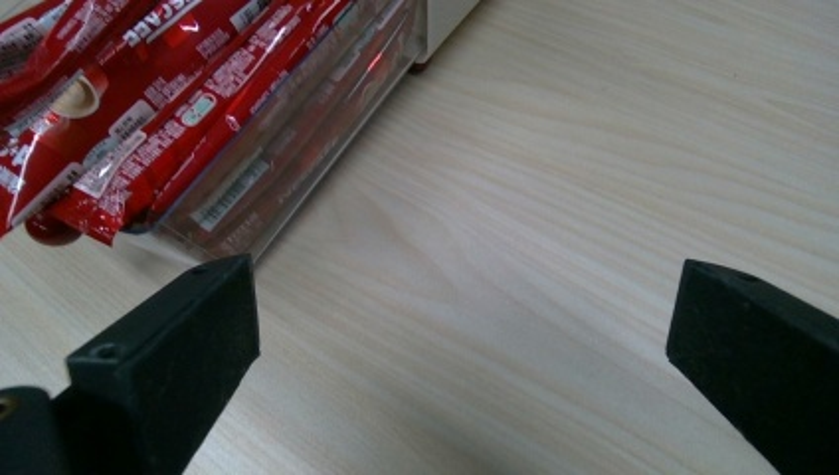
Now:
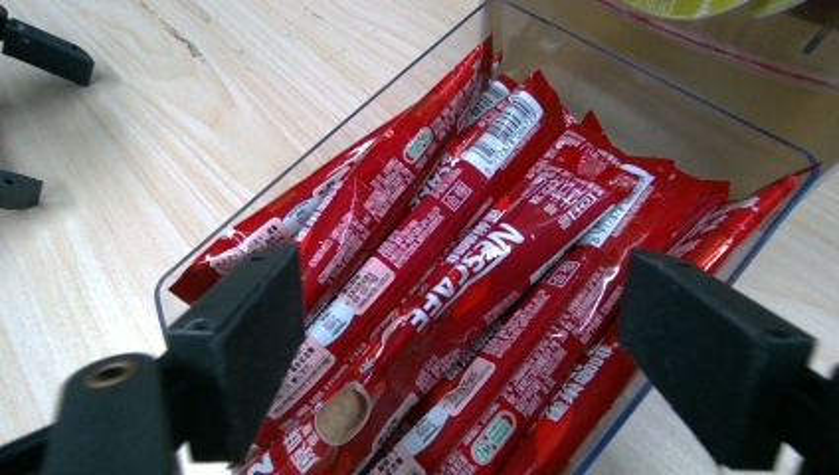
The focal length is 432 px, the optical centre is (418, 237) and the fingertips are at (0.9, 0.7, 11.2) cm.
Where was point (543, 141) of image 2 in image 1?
out of view
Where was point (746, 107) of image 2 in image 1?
out of view
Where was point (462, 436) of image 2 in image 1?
[174, 111]
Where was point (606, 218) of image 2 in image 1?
out of view
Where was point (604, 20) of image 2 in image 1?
out of view
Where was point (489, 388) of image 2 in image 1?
[195, 81]
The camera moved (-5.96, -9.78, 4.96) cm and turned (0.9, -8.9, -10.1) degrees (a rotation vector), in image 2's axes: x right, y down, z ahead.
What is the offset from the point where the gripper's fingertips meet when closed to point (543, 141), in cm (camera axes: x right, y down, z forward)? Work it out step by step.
Match in image 1: out of view, so can't triangulate
Depth by eye ≈ 14.9 cm
Right of the camera = (x - centre x) × depth / focal length = (543 - 418) × 14.9 / 432 = 4.3 cm
Down from the camera = (y - centre y) × depth / focal length = (141 - 237) × 14.9 / 432 = -3.3 cm
From the fingertips = (right, down, depth) - fingertips = (4.3, -3.3, 14.9) - (0.9, 0.7, 11.2) = (3.4, -4.0, 3.7) cm
Would closing now pinch that exact spot? no
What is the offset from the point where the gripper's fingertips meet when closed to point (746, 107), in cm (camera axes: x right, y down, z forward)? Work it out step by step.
Match in image 1: out of view, so can't triangulate
Depth by eye ≈ 12.1 cm
Right of the camera = (x - centre x) × depth / focal length = (746 - 418) × 12.1 / 432 = 9.2 cm
Down from the camera = (y - centre y) × depth / focal length = (107 - 237) × 12.1 / 432 = -3.6 cm
From the fingertips = (right, down, depth) - fingertips = (9.2, -3.6, 12.1) - (0.9, 0.7, 11.2) = (8.3, -4.3, 0.9) cm
Would closing now pinch that exact spot? no
